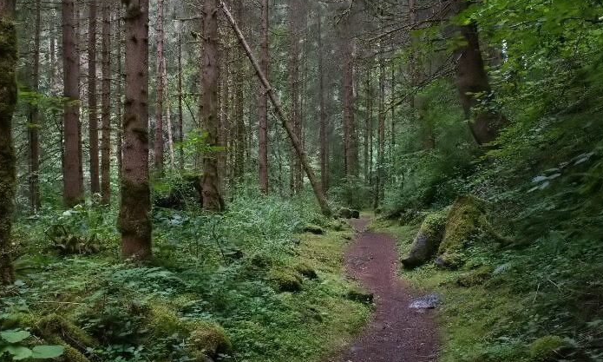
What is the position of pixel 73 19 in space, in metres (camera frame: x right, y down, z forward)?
(-6.73, -4.74, 13.39)

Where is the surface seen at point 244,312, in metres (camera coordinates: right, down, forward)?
(-0.79, 1.82, 6.13)

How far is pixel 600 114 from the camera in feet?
15.6

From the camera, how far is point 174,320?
4.89 metres

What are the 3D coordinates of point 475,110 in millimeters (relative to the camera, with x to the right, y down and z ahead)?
(3381, -1351, 9074)

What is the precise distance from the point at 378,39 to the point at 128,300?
780 cm

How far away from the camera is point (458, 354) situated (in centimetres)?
545

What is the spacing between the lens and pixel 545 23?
211 inches

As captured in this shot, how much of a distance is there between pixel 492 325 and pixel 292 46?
24199mm

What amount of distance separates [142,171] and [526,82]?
20.4ft

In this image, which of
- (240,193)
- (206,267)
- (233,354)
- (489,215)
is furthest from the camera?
(240,193)

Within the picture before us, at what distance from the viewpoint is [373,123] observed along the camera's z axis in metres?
35.5

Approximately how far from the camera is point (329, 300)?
26.1 ft

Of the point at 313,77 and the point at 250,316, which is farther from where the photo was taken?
the point at 313,77

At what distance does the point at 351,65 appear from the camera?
24982mm

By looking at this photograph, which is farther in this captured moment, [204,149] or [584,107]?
[204,149]

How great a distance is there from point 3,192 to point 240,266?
3.78m

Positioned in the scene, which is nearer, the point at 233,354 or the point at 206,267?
the point at 233,354

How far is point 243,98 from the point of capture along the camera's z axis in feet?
83.6

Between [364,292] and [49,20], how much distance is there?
1952cm

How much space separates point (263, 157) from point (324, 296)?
1295cm

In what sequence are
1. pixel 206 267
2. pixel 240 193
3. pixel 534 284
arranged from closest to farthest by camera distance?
pixel 534 284
pixel 206 267
pixel 240 193

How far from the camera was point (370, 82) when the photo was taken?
30.5 m
